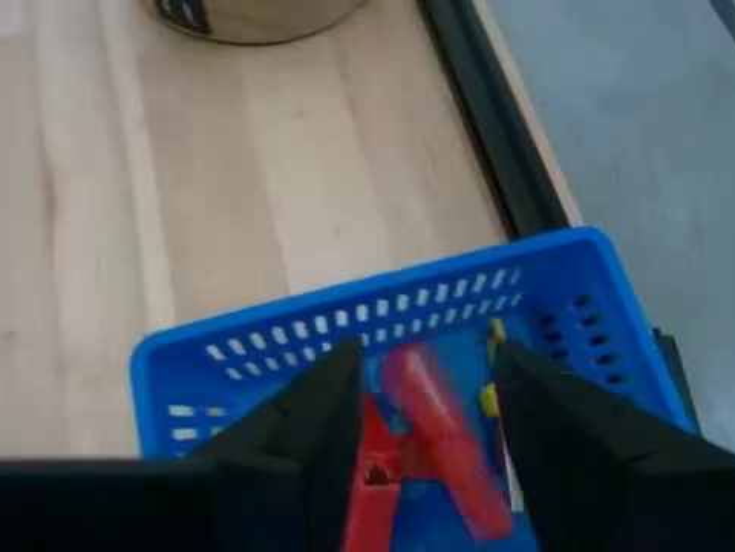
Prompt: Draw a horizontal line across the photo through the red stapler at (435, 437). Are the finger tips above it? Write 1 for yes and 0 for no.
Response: 1

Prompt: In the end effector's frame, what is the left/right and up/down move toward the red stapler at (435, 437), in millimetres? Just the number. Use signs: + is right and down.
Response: (7, 62)

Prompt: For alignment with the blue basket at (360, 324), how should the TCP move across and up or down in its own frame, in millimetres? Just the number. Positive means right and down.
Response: (-20, 20)

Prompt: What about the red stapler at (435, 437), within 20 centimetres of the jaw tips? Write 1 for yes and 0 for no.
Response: 1

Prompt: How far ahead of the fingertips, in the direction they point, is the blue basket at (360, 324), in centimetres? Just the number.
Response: 6.0

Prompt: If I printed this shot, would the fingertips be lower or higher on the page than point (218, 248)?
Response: lower

